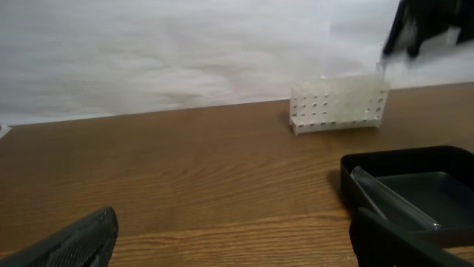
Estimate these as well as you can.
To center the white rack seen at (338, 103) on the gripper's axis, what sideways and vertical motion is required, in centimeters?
right 18.1 cm, down 8.0 cm
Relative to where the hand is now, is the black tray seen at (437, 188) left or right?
right
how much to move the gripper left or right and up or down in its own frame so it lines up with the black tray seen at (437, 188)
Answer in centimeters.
right 27.6 cm, down 14.4 cm
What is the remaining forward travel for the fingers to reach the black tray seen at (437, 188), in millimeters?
213 mm
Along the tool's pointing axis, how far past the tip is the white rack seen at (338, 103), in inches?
15.1 in
